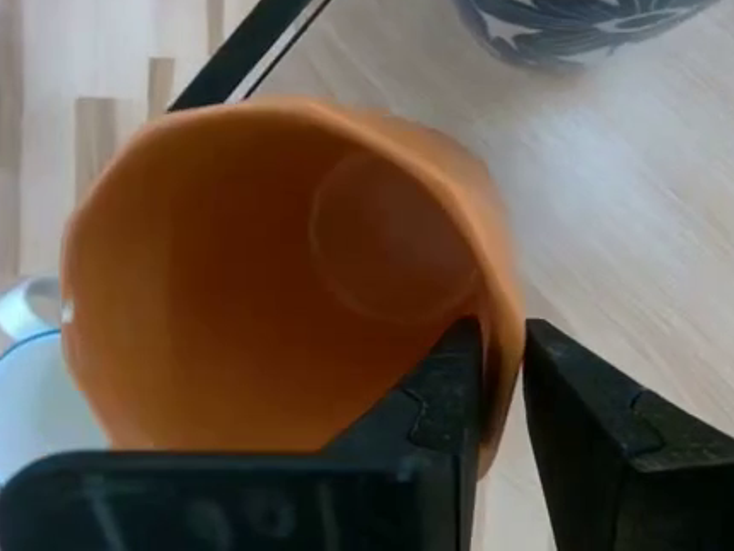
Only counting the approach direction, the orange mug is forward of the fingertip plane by 1.8 in.
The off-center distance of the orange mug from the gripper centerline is 2.2 in to the left.
